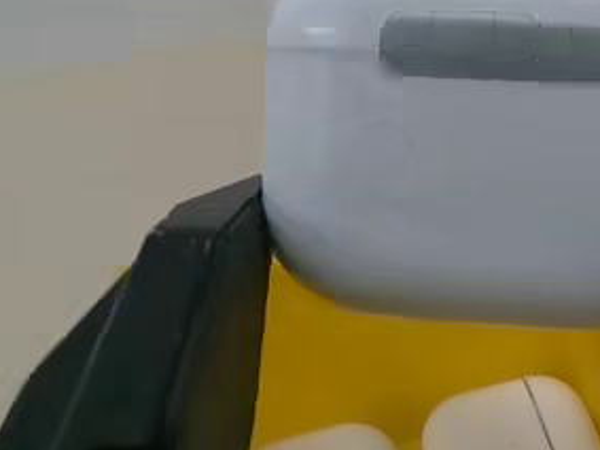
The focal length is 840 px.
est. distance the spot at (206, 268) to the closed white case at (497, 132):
0.031 m
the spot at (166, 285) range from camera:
0.074 m
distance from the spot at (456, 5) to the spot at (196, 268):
0.036 m
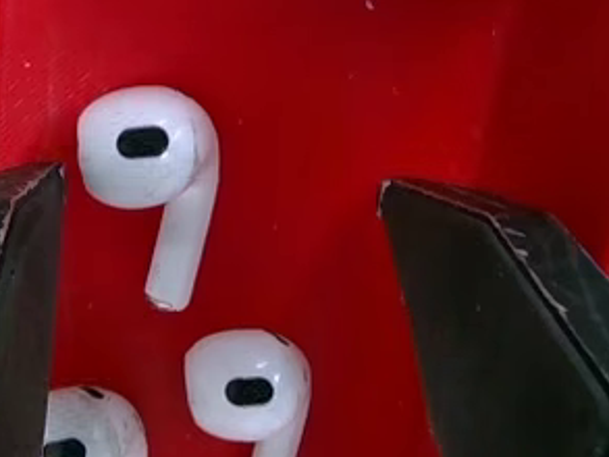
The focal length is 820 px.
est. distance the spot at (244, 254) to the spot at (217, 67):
0.026 m
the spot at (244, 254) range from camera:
0.112 m
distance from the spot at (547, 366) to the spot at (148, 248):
0.055 m
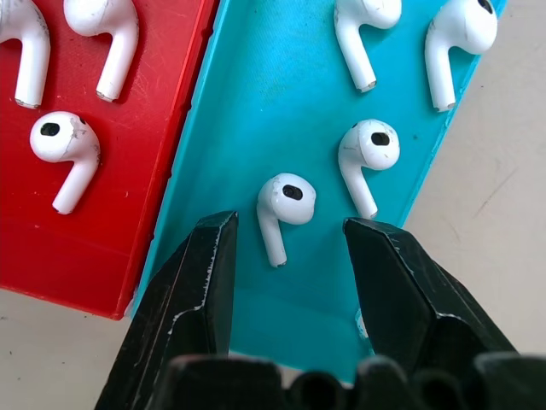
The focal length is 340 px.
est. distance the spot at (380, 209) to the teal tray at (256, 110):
0.051 m
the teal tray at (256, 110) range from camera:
0.102 m
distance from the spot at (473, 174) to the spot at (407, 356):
0.071 m
